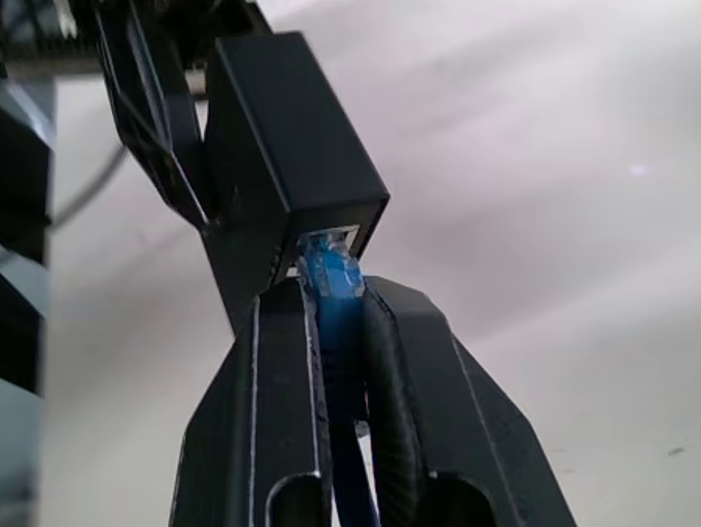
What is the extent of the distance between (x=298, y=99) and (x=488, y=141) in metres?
0.190

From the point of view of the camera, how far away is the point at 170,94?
0.137 meters

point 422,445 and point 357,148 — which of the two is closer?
point 422,445

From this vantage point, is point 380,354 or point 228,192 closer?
point 380,354

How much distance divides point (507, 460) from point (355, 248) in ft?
0.202

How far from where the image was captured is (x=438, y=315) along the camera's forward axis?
8.3 centimetres

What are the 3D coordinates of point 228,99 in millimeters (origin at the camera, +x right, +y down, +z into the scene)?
(-24, -33, 121)

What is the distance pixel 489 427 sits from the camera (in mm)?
66

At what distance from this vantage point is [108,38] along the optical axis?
0.155m

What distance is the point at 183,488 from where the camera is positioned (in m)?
0.062

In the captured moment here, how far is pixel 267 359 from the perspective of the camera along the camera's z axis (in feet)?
0.228

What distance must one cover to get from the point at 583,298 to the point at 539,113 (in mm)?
105

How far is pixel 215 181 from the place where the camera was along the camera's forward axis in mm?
132

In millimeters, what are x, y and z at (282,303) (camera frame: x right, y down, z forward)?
(-9, 5, 82)

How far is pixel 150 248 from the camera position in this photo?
1.008ft
